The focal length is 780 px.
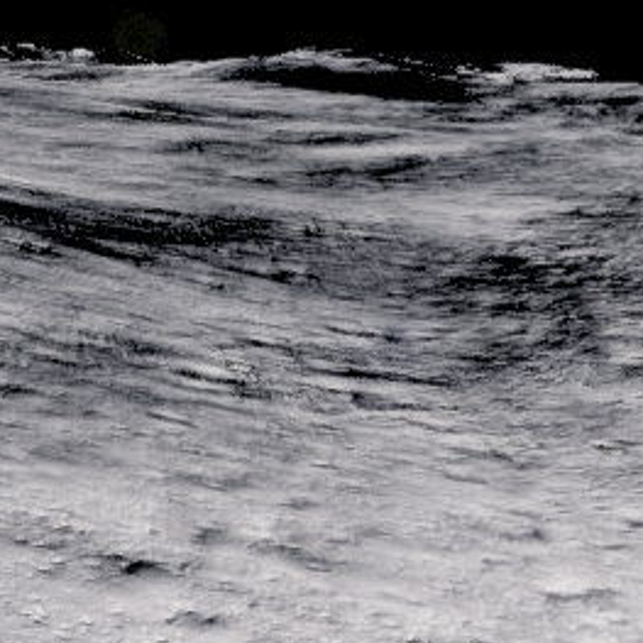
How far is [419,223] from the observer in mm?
47472

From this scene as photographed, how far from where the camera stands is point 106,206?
1425 inches

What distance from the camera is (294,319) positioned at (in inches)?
1045

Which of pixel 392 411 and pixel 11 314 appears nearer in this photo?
pixel 11 314

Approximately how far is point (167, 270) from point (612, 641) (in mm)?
21118

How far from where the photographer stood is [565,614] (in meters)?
10.5

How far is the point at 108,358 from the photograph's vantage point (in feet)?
57.1

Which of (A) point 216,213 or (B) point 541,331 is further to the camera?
(A) point 216,213

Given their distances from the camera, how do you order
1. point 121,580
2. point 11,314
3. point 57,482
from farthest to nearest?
point 11,314
point 57,482
point 121,580

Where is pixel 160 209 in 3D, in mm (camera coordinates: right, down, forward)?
(-8269, -5813, 38782)

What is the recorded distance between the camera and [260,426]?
15740 millimetres

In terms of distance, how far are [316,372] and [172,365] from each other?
4.51m

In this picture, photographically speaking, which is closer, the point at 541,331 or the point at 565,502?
the point at 565,502

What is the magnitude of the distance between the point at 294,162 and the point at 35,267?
4619cm

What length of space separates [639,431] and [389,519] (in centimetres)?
1154

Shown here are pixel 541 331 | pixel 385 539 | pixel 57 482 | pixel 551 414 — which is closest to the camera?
pixel 57 482

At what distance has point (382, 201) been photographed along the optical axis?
5450 centimetres

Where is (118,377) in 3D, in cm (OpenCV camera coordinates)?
(-417, 104, 1606)

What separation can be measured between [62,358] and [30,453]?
5.67 m

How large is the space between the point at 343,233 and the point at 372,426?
2443 cm

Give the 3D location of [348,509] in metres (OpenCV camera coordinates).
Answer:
(0.32, 2.64, 12.43)

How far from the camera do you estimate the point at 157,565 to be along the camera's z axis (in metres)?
8.83

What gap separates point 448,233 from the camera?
4566 cm
